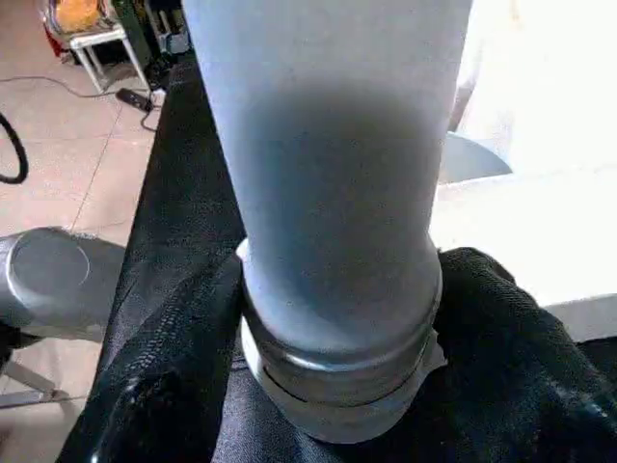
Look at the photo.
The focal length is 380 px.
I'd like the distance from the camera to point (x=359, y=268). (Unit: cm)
7 cm

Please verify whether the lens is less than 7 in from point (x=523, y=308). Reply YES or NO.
YES

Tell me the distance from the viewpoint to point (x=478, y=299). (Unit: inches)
3 in

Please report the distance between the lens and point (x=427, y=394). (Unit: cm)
15 cm

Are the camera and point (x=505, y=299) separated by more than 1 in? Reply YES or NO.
YES

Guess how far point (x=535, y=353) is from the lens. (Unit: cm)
7 cm

